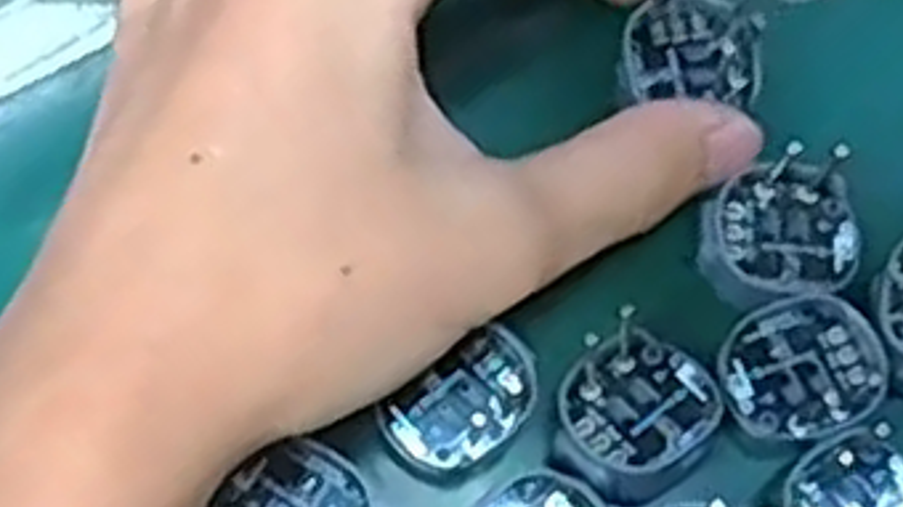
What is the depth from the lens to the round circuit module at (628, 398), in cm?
26.3
